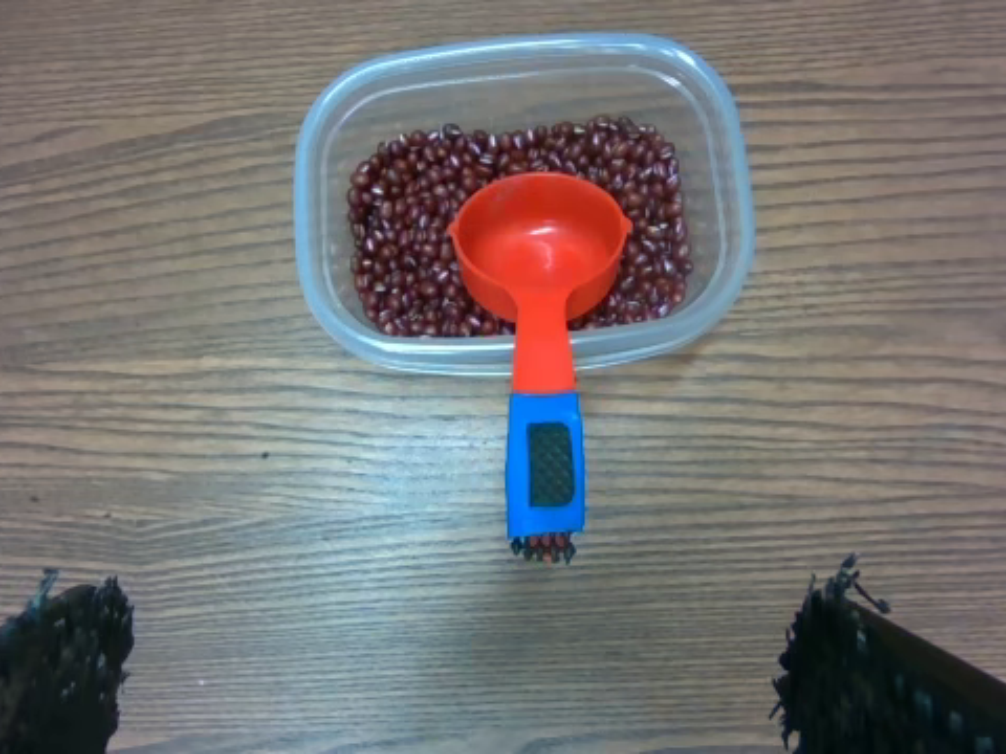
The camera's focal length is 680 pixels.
> Jaw opening for the blue handle located at 543,472?
0.022 m
> What does the blue handle located at 543,472 measure lengthwise?
0.042 m
> For the blue handle located at 543,472 and the orange scoop located at 539,229, whose distance to the camera is larger?
The orange scoop
> What's the camera's distance to the bowl located at 520,82?
0.255 m
